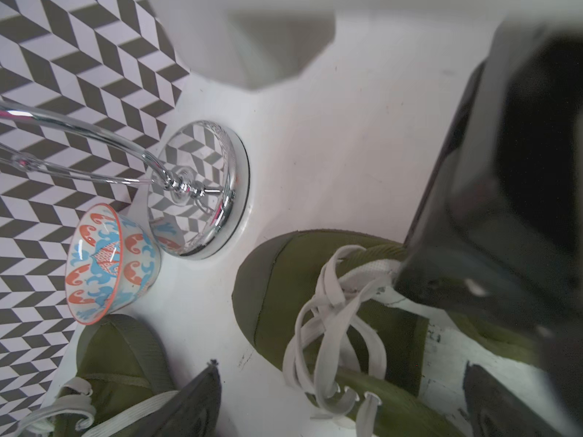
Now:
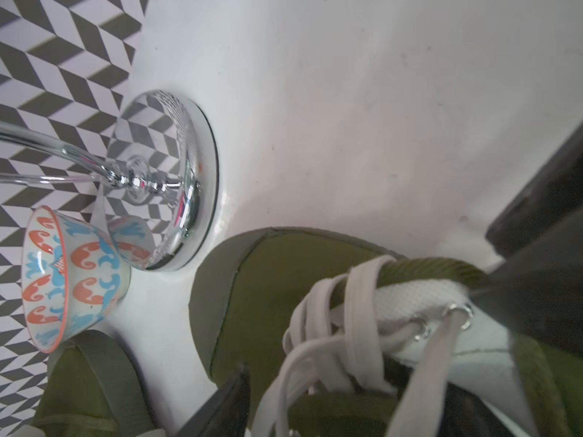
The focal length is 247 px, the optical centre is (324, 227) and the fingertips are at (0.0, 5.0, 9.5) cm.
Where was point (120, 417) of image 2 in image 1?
[150, 378]
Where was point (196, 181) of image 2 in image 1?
[233, 189]
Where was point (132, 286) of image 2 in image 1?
[160, 275]
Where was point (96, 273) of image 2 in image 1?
[140, 258]
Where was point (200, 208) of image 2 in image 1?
[232, 212]
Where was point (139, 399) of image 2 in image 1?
[164, 366]
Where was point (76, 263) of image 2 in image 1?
[127, 247]
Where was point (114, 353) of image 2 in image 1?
[142, 331]
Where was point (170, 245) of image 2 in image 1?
[204, 238]
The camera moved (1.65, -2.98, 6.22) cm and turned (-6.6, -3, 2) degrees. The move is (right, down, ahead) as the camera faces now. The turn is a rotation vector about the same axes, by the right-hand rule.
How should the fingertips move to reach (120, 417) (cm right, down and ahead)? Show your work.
In image 1: (150, 378)
Lens distortion: small
Without the rotation = (150, 378) rotated by (6.6, 3, -2) degrees = (183, 342)
Disparity in y = 342 - 417 = -75 px
Pixels from centre = 342 - 227 = 115 px
Depth = (focal length × move down - pixels from centre × move ahead) / disparity = (247 × (-2.98) - 115 × 6.22) / (-75) = (-736.06 - 715.3) / (-75) = -1451.36 / (-75) = 19.4 cm
Right of the camera ≈ -16.2 cm
Down from the camera ≈ 14.1 cm
Offset = (right, down, depth) - fingertips = (-16.2, 14.1, 19.4) - (0.0, 5.0, 9.5) = (-16.2, 9.1, 9.9) cm
If I closed now, would that point be between the fingertips? no
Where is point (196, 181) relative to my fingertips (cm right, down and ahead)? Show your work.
In image 1: (233, 189)
Lens distortion: small
Without the rotation = (233, 189) rotated by (6.6, 3, -2) degrees = (244, 163)
Disparity in x = 244 - 196 = 48 px
Pixels from centre = 244 - 324 = -80 px
Depth = (focal length × move right - pixels from centre × move ahead) / disparity = (247 × 1.65 - (-80) × 6.22) / 48 = (407.55 - (-497.6)) / 48 = 905.15 / 48 = 18.9 cm
Right of the camera ≈ -9.8 cm
Down from the camera ≈ -3.3 cm
Offset = (right, down, depth) - fingertips = (-9.8, -3.3, 18.9) - (0.0, 5.0, 9.5) = (-9.8, -8.3, 9.4) cm
If I closed now, would that point be between the fingertips? no
